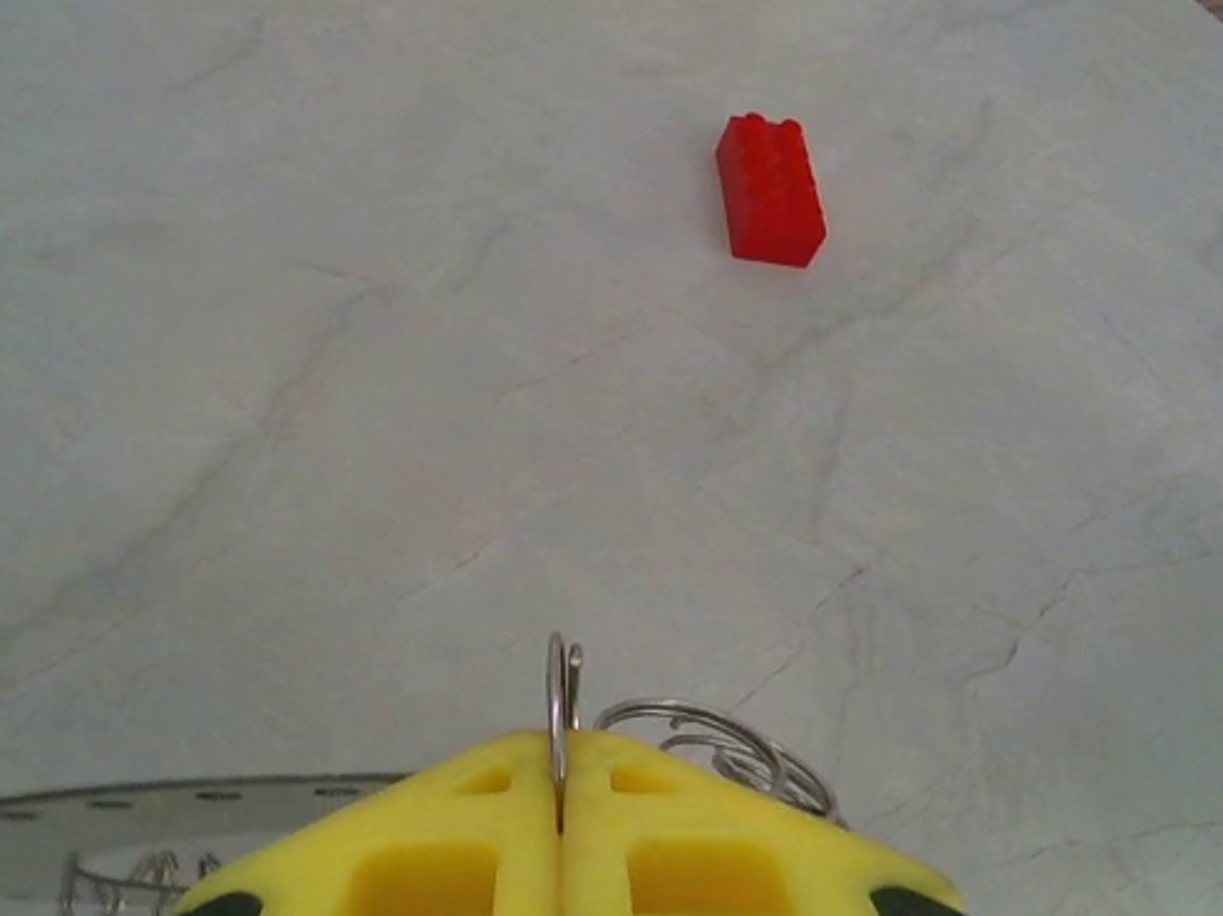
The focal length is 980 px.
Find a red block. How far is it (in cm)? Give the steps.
Location: (770, 189)
Opposite edges: (724, 199), (814, 183)
Size in the image = sqrt((814 - 724)^2 + (199 - 183)^2) = 91 px
Physical size: about 3.6 cm
Depth = focal length * physical size / size in the image = 980 * 3.6 / 91 = 38.8 cm
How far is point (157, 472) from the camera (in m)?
0.28
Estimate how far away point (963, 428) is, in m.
0.36
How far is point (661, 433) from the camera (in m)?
0.33
